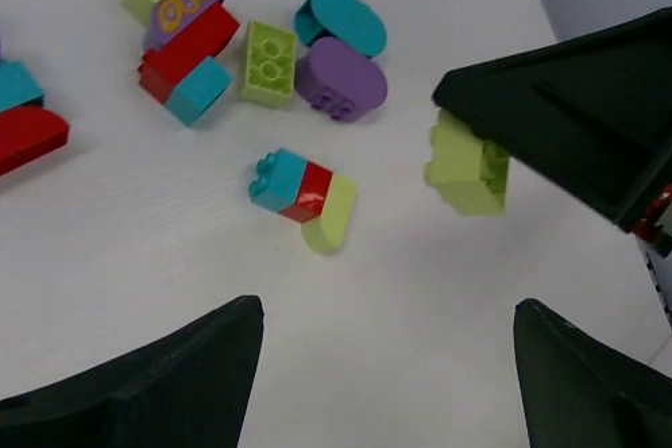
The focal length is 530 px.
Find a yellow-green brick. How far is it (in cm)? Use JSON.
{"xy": [467, 172], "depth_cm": 18.8}
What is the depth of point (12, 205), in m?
0.271
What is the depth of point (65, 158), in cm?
28.8
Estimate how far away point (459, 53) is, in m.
0.473
